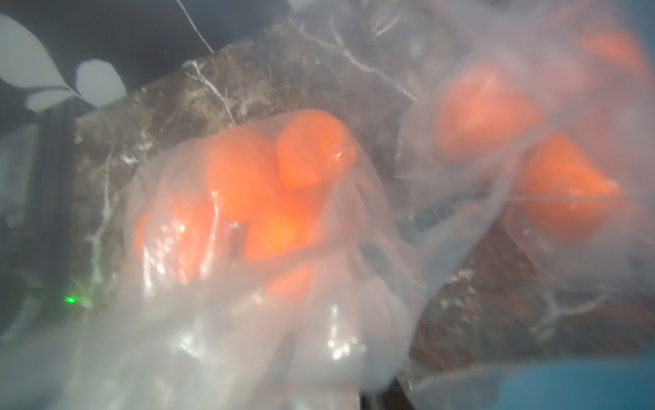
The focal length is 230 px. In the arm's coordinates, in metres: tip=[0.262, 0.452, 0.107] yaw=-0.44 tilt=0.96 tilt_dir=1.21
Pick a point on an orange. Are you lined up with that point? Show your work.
Orange: at (558, 175)
Going straight down, the gripper lands at: (340, 342)
Gap right in the image ≈ 0.147 m
Gap up in the image ≈ 0.089 m
Image right, in the arm's axes = (cos(yaw), sin(yaw)) = (cos(-0.44), sin(-0.44)) = (0.905, -0.426)
Image up, in the arm's axes = (-sin(yaw), cos(yaw)) = (0.426, 0.905)
Move = gap right · image right + gap up · image up = 0.147 · (0.905, -0.426) + 0.089 · (0.426, 0.905) = (0.171, 0.018) m
Goal = tip + move = (0.262, 0.452) + (0.171, 0.018) = (0.433, 0.470) m
Length of the move = √(0.171² + 0.018²) = 0.172 m
Lined up (within 0.02 m)? 0.172 ≥ 0.02, so no
